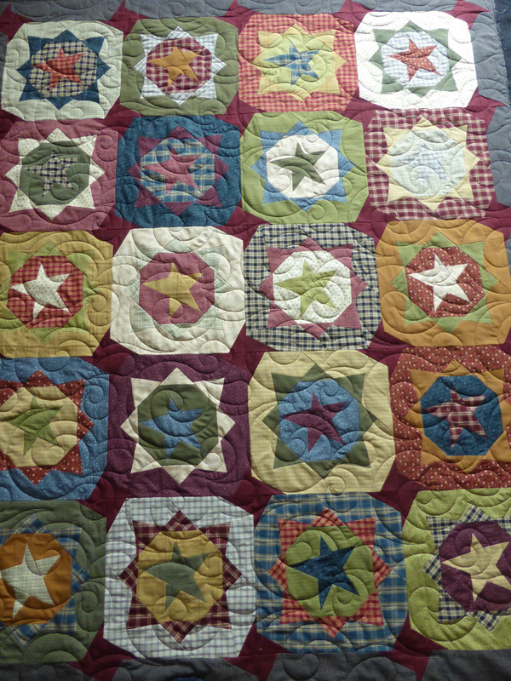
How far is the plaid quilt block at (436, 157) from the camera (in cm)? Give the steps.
Edges: (366, 164), (489, 164)
Physical size ≈ 34.9 cm
Size in pixels = 489 − 366 = 123 px
Focal length ≈ 490 px
Depth = focal length × physical size / size in pixels = 490 × 34.9 / 123 = 139.0 cm
